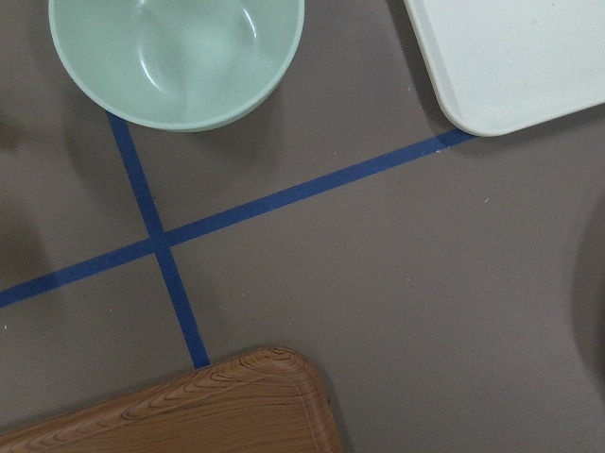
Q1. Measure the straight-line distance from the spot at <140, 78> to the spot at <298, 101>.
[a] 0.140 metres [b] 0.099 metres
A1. [b] 0.099 metres

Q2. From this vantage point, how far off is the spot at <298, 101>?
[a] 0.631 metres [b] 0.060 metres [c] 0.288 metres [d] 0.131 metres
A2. [c] 0.288 metres

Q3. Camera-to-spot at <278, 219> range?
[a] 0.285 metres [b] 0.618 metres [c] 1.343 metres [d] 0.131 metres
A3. [a] 0.285 metres

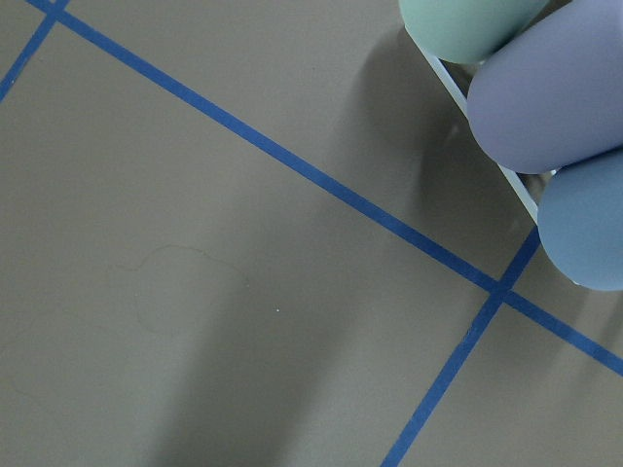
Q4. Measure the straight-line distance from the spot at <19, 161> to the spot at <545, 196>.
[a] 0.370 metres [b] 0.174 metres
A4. [a] 0.370 metres

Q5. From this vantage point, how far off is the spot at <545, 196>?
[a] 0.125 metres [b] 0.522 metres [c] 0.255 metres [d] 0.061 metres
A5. [c] 0.255 metres

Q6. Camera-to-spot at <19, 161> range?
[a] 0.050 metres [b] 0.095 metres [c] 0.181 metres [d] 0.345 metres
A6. [d] 0.345 metres

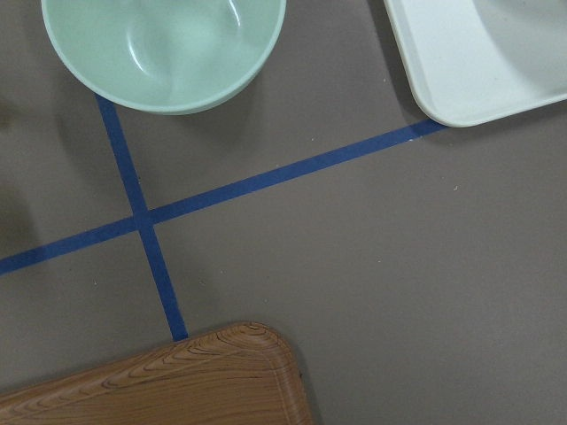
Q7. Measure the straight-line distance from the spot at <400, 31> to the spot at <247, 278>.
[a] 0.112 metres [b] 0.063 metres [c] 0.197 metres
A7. [c] 0.197 metres

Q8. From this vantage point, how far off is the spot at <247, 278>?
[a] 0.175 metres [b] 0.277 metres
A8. [b] 0.277 metres

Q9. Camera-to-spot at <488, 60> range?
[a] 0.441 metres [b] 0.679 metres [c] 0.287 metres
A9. [c] 0.287 metres

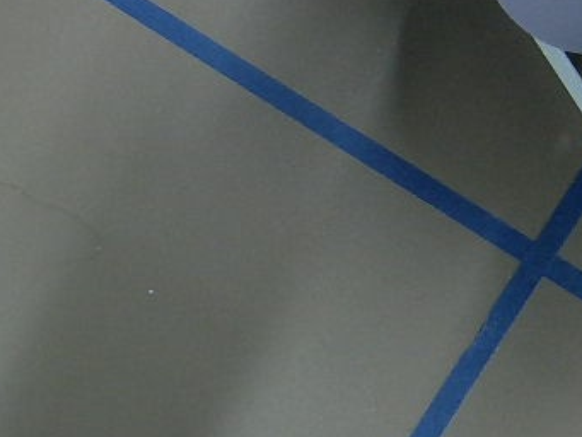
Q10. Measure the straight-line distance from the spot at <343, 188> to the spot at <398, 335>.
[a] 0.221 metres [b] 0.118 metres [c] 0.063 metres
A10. [c] 0.063 metres

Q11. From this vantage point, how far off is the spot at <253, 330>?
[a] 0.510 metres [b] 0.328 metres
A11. [b] 0.328 metres

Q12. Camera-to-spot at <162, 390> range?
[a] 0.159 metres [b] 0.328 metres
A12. [b] 0.328 metres

